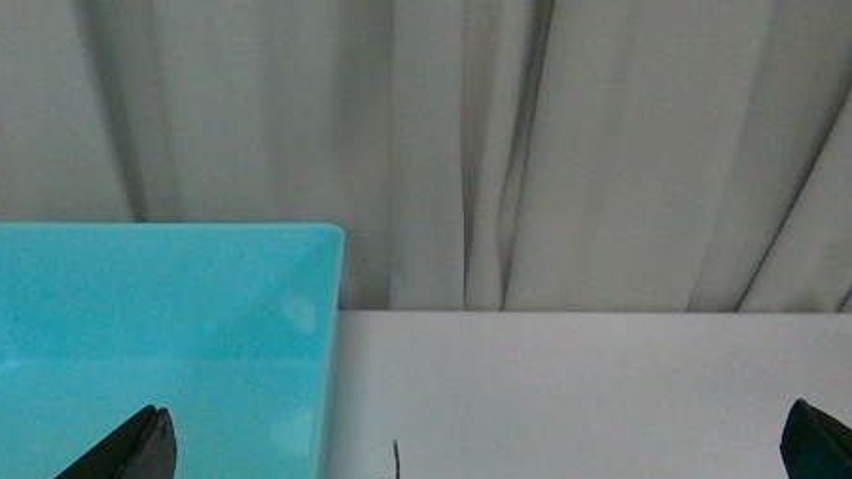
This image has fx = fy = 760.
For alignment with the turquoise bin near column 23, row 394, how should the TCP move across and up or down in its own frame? 24.4cm left, 24.4cm down
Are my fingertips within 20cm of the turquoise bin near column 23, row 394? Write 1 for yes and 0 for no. 0
